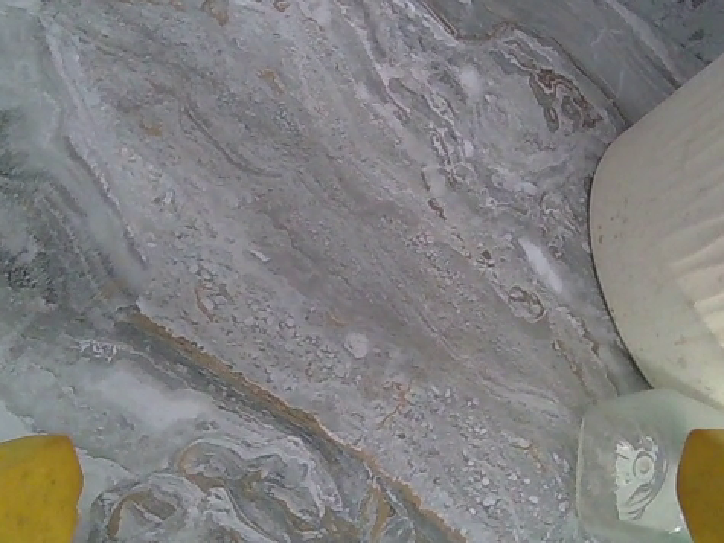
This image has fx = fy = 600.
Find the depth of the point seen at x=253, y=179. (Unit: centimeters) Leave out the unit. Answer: 25.0
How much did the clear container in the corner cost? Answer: The photo can't tell me what it cost.
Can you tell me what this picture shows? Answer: It shows a grey, marble-patterned surface with white and rusty-brown veins, a cream-coloured object and a clear container at the right, and the yellow-orange tips of a gripper at the lower edges.
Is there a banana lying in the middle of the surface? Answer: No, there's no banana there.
